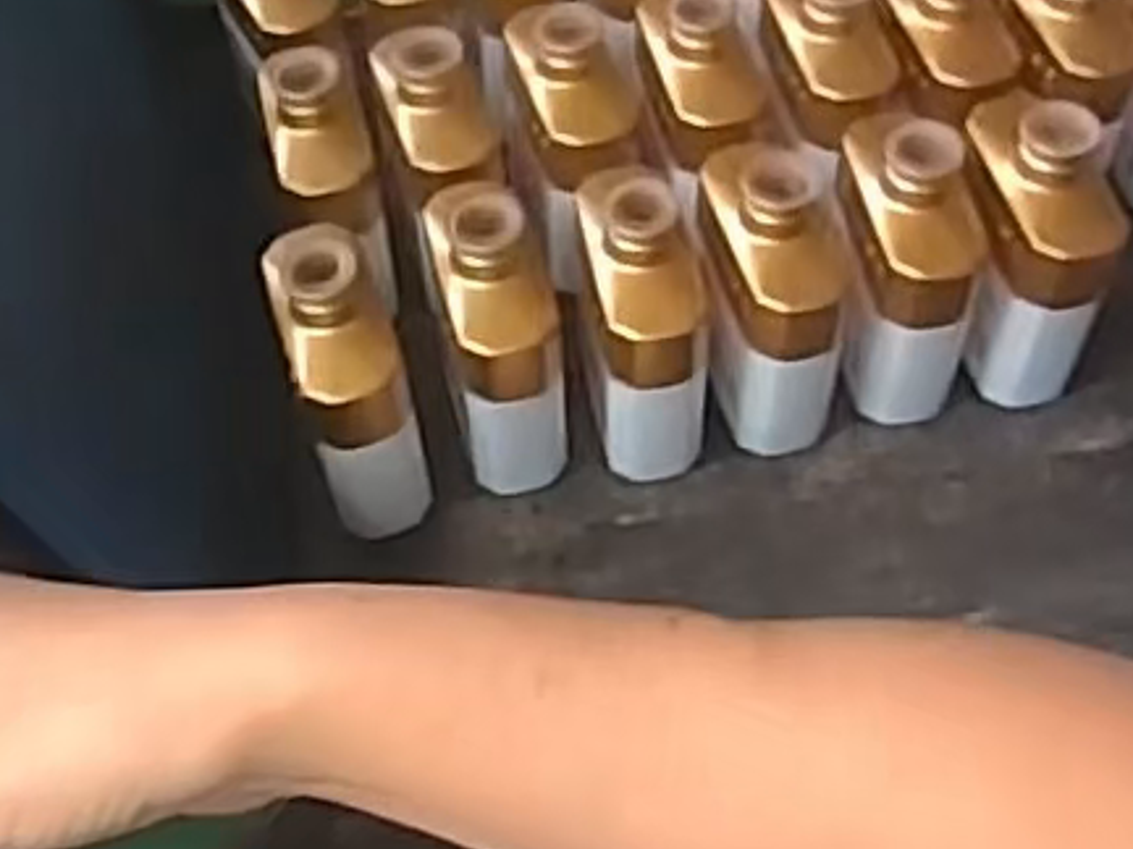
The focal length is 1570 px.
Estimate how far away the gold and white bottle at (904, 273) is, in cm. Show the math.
Edges: (906, 116), (919, 425)
Actual span ≈ 16.7 cm
Span in the image = √((919 − 906)² + (425 − 116)²) = 309 px
Depth = focal length × actual span / span in the image = 1570 × 16.7 / 309 = 84.9 cm
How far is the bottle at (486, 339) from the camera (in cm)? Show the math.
Edges: (470, 183), (538, 493)
Actual span ≈ 16.9 cm
Span in the image = √((538 − 470)² + (493 − 183)²) = 317 px
Depth = focal length × actual span / span in the image = 1570 × 16.9 / 317 = 83.7 cm
